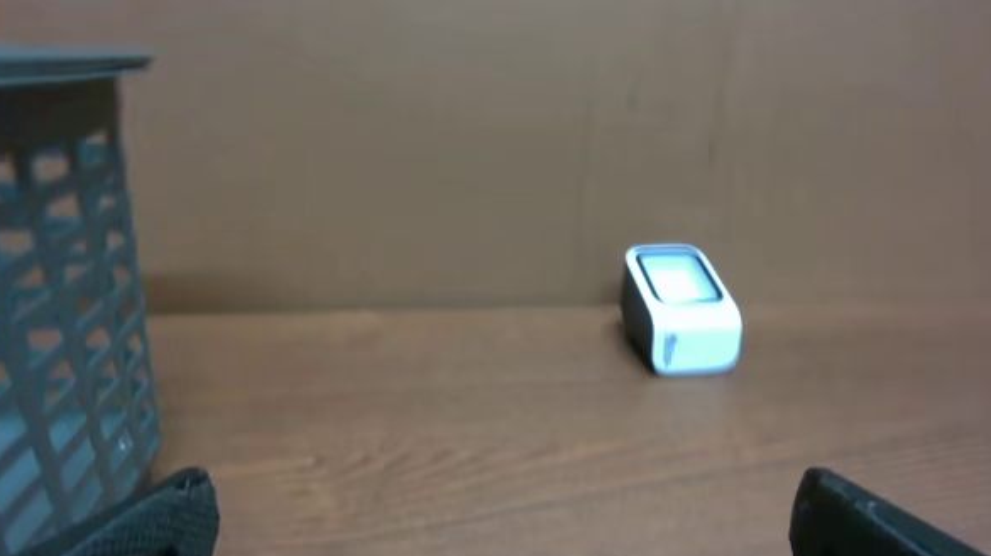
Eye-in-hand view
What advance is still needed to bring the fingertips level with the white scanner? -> 38.5 centimetres
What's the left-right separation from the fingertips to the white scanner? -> right 17.1 centimetres
